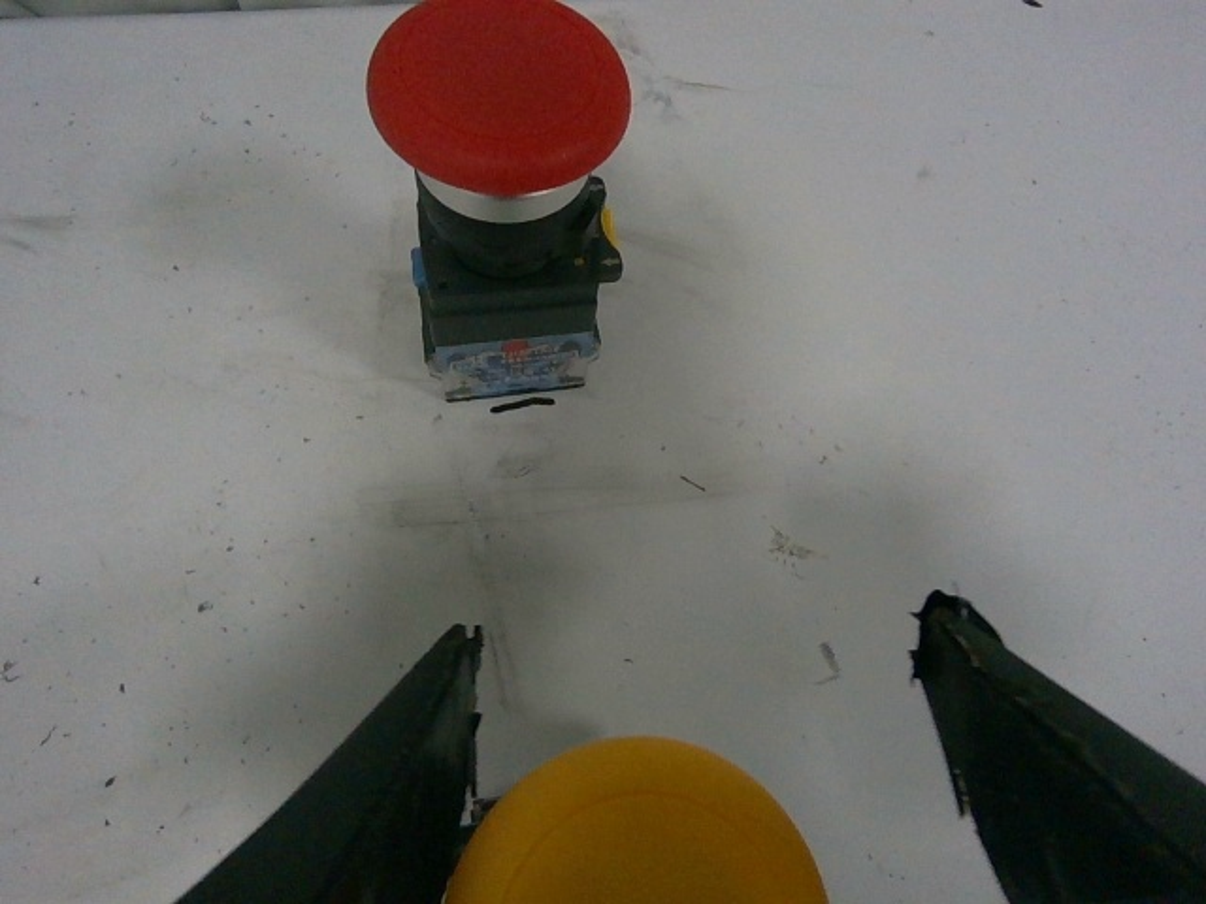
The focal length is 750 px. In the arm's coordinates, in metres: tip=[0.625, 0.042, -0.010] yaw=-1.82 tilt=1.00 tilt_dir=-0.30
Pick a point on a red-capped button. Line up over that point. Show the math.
Red-capped button: pixel (500, 96)
Where the gripper would land: (619, 698)
Offset right in the image ~ -0.026 m
Offset up in the image ~ 0.071 m
Image right, in the arm's axes = (cos(yaw), sin(yaw)) = (cos(-1.82), sin(-1.82)) = (-0.247, -0.969)
Image up, in the arm's axes = (-sin(yaw), cos(yaw)) = (0.969, -0.247)
Move = offset right * image right + offset up * image up = -0.026 * (-0.247, -0.969) + 0.071 * (0.969, -0.247) = (0.075, 0.008) m
Target = tip + move = (0.625, 0.042) + (0.075, 0.008) = (0.700, 0.050) m
Distance to move = sqrt(0.075**2 + 0.008**2) = 0.075 m
Already lined up (within 0.02 m)? 0.075 >= 0.02, so no
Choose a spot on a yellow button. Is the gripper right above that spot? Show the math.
Yellow button: pixel (637, 829)
Where the gripper would land: (619, 698)
Offset right in the image ~ -0.006 m (as if seen from straight overhead; perspective puts the point's pixel right of the landing spot)
Offset up in the image ~ -0.024 m
Image right, in the arm's axes = (cos(yaw), sin(yaw)) = (cos(-1.82), sin(-1.82)) = (-0.247, -0.969)
Image up, in the arm's axes = (-sin(yaw), cos(yaw)) = (0.969, -0.247)
Move = offset right * image right + offset up * image up = -0.006 * (-0.247, -0.969) + (-0.024) * (0.969, -0.247) = (-0.022, 0.012) m
Target = tip + move = (0.625, 0.042) + (-0.022, 0.012) = (0.603, 0.054) m
Distance to move = sqrt((-0.022)**2 + 0.012**2) = 0.025 m
Lined up (within 0.02 m)? 0.025 >= 0.02, so no
